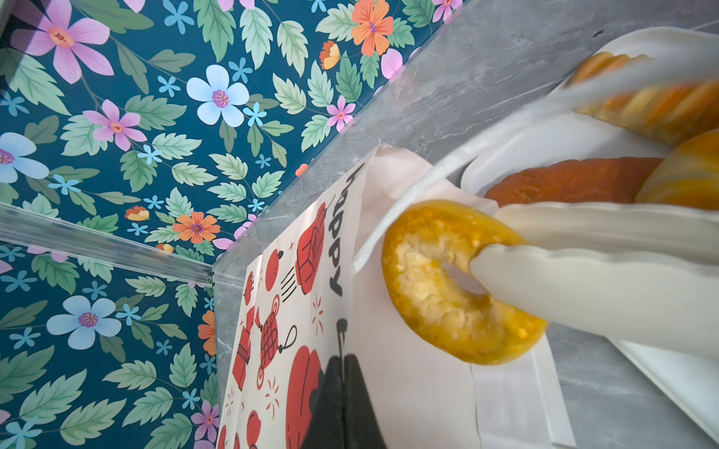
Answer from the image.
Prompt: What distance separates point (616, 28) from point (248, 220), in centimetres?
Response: Around 61.8cm

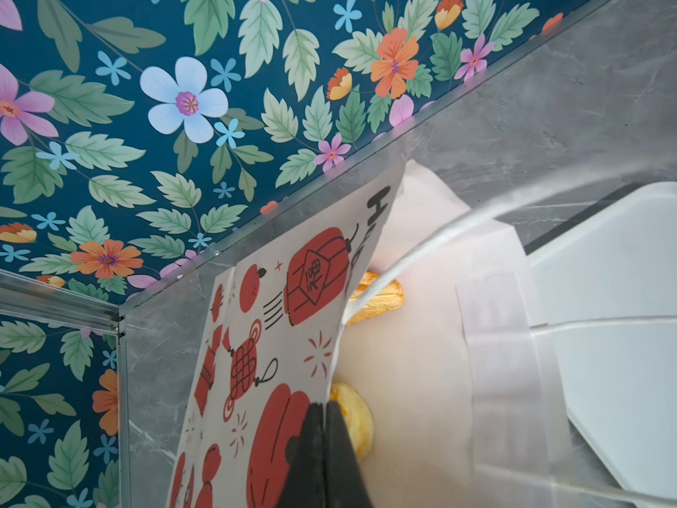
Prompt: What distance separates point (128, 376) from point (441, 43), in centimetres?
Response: Around 63.2cm

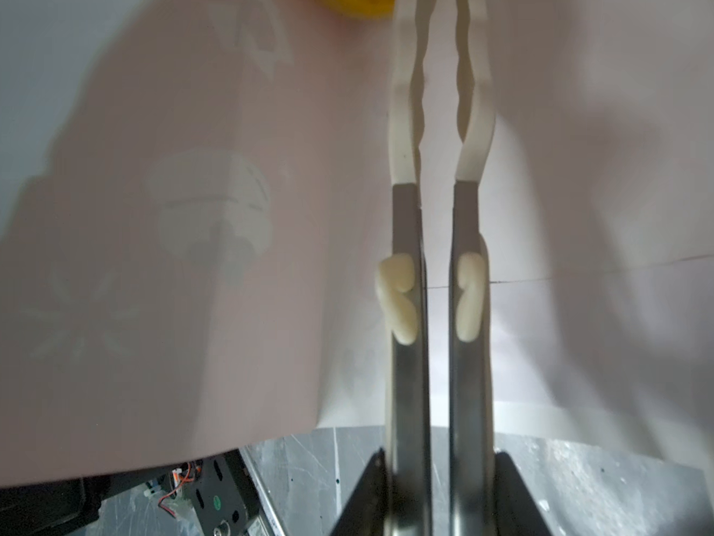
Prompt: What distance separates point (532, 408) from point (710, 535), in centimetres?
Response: Around 7.1cm

